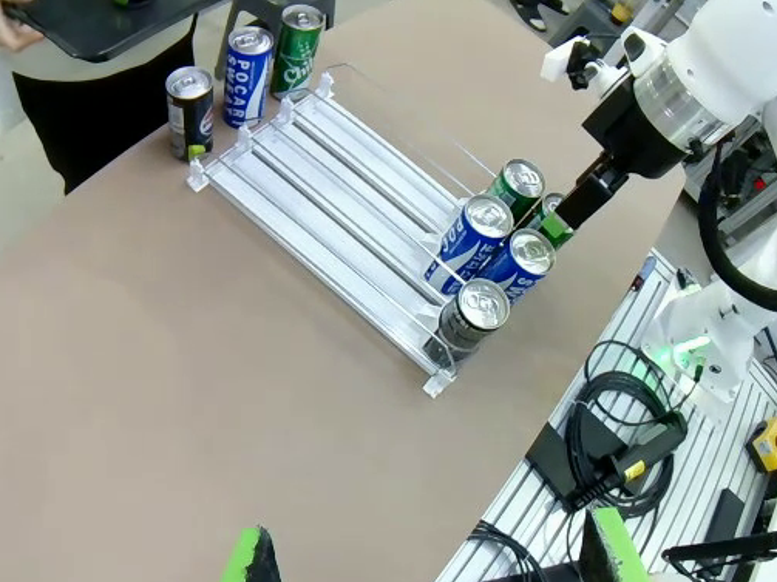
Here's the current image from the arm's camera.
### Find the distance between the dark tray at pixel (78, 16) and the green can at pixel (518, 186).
approx. 50.7 cm

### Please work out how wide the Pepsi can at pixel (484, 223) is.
approx. 5.1 cm

